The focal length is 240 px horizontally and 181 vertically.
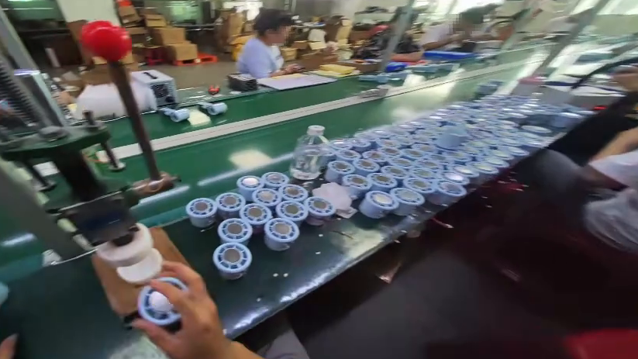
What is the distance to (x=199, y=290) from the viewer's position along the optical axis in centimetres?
28.3

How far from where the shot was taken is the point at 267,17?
1189 mm

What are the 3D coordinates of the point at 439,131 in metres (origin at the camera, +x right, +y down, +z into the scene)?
(0.370, -0.217, 0.974)

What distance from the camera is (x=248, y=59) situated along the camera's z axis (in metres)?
1.490

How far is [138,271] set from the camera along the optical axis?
0.325 metres

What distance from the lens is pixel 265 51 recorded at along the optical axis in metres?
1.457

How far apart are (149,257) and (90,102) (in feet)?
3.003

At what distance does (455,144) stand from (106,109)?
125.2cm

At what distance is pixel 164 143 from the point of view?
70.7 centimetres

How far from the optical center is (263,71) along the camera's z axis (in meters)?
1.456

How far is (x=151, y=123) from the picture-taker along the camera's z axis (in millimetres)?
844

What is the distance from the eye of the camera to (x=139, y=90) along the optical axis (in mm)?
733

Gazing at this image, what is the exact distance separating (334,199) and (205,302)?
38.1cm

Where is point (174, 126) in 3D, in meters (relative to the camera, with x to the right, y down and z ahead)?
(-0.596, -0.294, 0.897)

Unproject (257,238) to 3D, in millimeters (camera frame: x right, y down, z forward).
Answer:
(-115, 149, 483)
